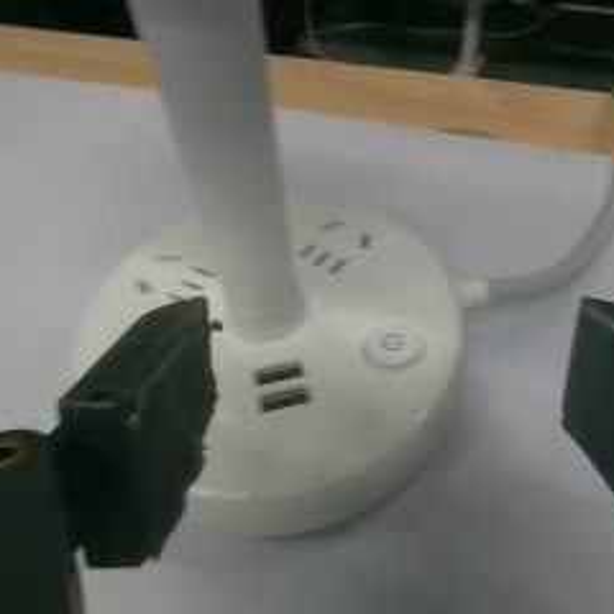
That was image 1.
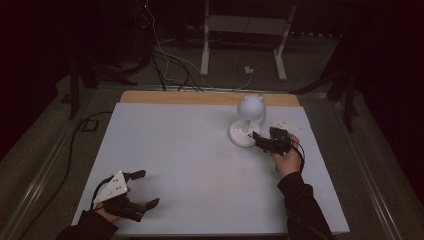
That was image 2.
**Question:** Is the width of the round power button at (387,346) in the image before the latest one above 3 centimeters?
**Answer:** No.

